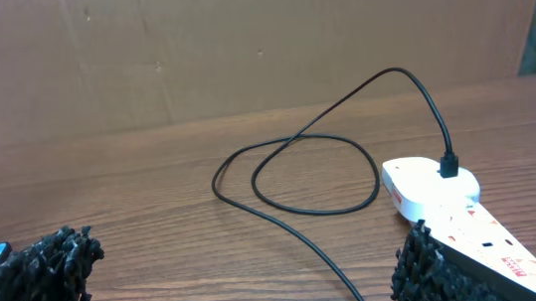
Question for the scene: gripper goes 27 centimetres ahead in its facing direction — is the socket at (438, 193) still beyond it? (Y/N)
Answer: N
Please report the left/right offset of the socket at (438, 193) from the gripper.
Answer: 0.169 metres right, more or less.
